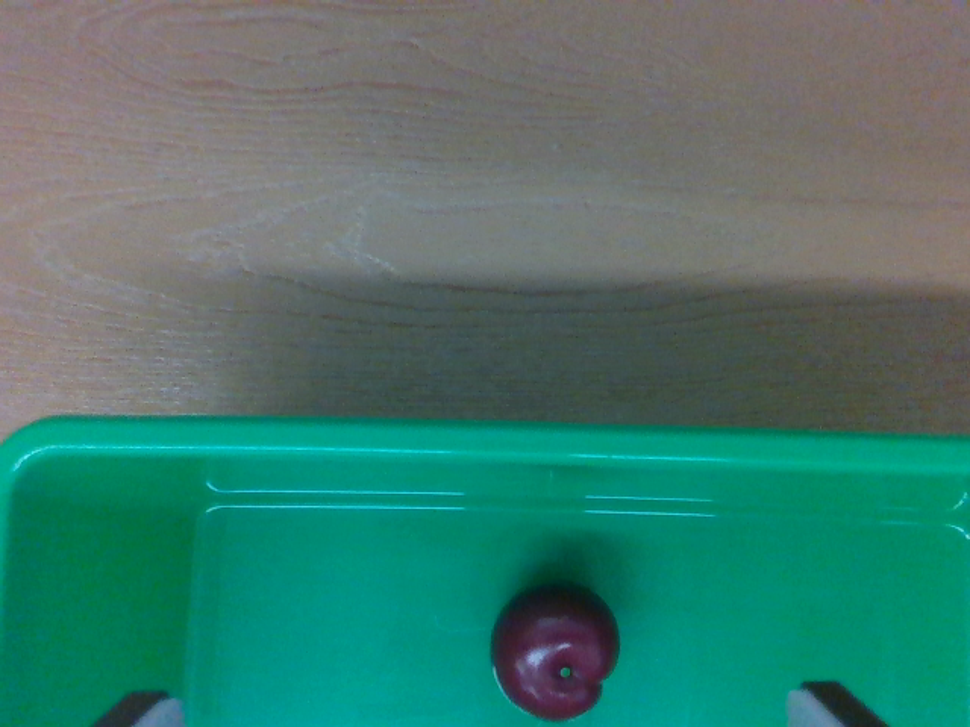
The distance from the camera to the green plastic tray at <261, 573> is 408 mm.
